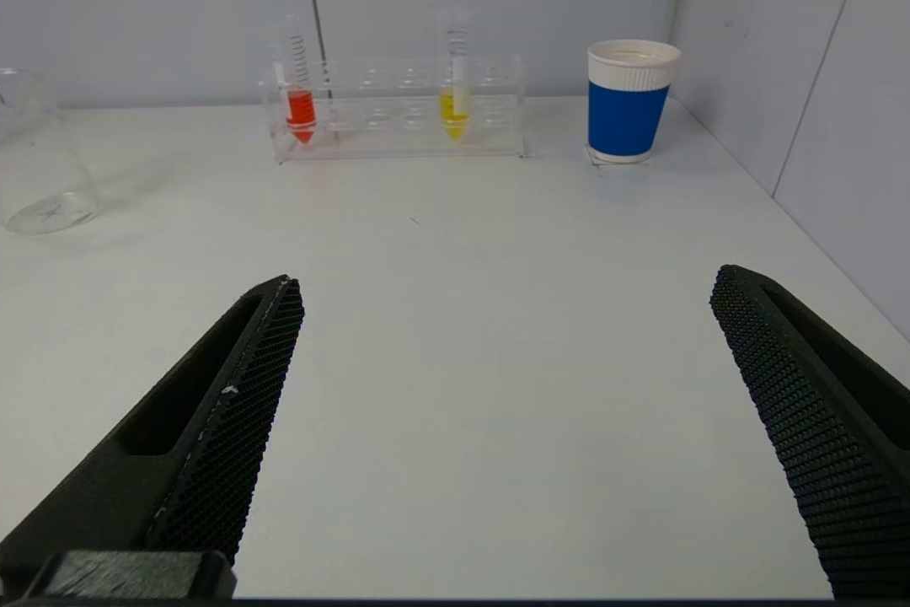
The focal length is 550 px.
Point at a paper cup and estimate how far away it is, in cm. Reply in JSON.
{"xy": [631, 64], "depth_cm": 44.3}
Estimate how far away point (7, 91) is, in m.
0.420
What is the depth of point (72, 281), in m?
0.376
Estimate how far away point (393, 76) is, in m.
0.655
